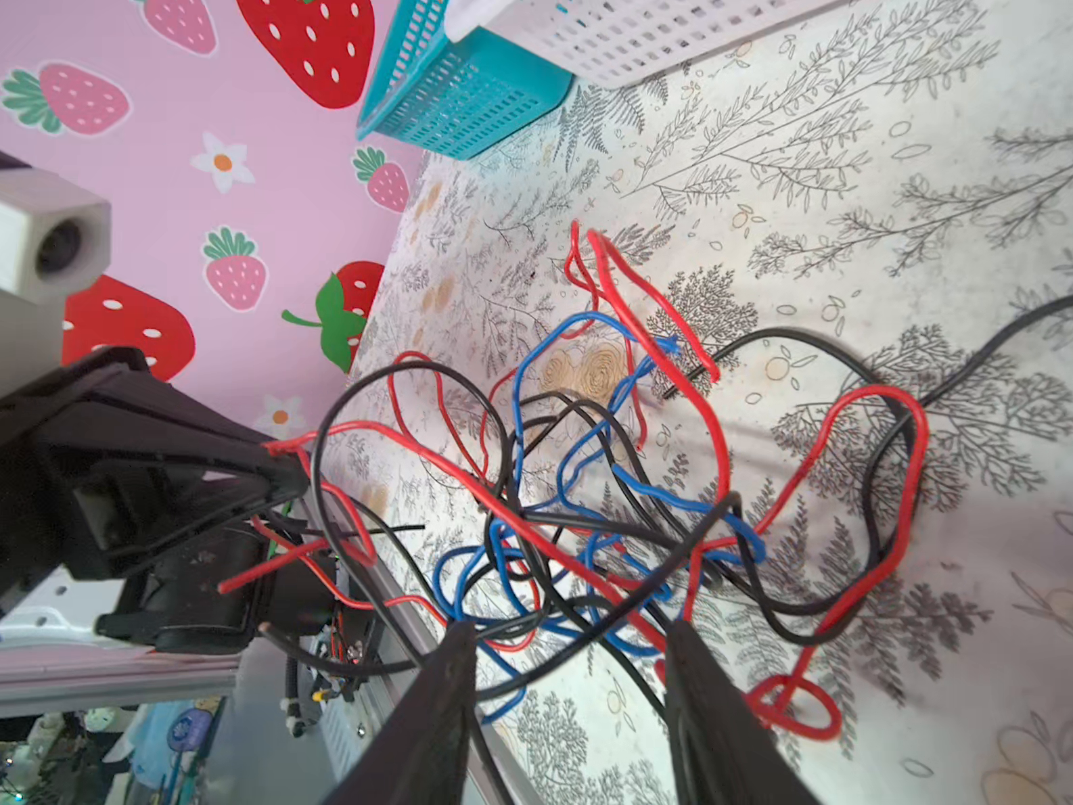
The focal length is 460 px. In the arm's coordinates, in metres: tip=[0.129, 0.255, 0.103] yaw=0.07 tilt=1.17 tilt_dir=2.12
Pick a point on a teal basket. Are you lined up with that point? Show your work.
Teal basket: pixel (467, 90)
Going straight down, the gripper lands at: (772, 646)
Offset right in the image ~ -0.127 m
Offset up in the image ~ 0.362 m
Image right, in the arm's axes = (cos(yaw), sin(yaw)) = (cos(0.07), sin(0.07)) = (0.998, 0.070)
Image up, in the arm's axes = (-sin(yaw), cos(yaw)) = (-0.070, 0.998)
Move = offset right * image right + offset up * image up = -0.127 * (0.998, 0.070) + 0.362 * (-0.070, 0.998) = (-0.152, 0.352) m
Target = tip + move = (0.129, 0.255) + (-0.152, 0.352) = (-0.023, 0.607) m
Length of the move = sqrt((-0.152)**2 + 0.352**2) = 0.383 m
Lined up (within 0.02 m)? 0.383 >= 0.02, so no
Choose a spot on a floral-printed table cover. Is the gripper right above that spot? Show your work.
Floral-printed table cover: pixel (923, 164)
Going straight down, the gripper lands at: (772, 646)
Offset right in the image ~ 0.088 m
Offset up in the image ~ 0.136 m
Image right, in the arm's axes = (cos(yaw), sin(yaw)) = (cos(0.07), sin(0.07)) = (0.998, 0.070)
Image up, in the arm's axes = (-sin(yaw), cos(yaw)) = (-0.070, 0.998)
Move = offset right * image right + offset up * image up = 0.088 * (0.998, 0.070) + 0.136 * (-0.070, 0.998) = (0.078, 0.142) m
Target = tip + move = (0.129, 0.255) + (0.078, 0.142) = (0.207, 0.397) m
Length of the move = sqrt(0.078**2 + 0.142**2) = 0.162 m
Lined up (within 0.02 m)? 0.162 >= 0.02, so no
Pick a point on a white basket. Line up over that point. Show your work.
White basket: pixel (616, 36)
Going straight down, the gripper lands at: (772, 646)
Offset right in the image ~ 0.004 m
Offset up in the image ~ 0.265 m
Image right, in the arm's axes = (cos(yaw), sin(yaw)) = (cos(0.07), sin(0.07)) = (0.998, 0.070)
Image up, in the arm's axes = (-sin(yaw), cos(yaw)) = (-0.070, 0.998)
Move = offset right * image right + offset up * image up = 0.004 * (0.998, 0.070) + 0.265 * (-0.070, 0.998) = (-0.015, 0.265) m
Target = tip + move = (0.129, 0.255) + (-0.015, 0.265) = (0.114, 0.520) m
Length of the move = sqrt((-0.015)**2 + 0.265**2) = 0.265 m
Lined up before the move (within 0.02 m)? 0.265 >= 0.02, so no
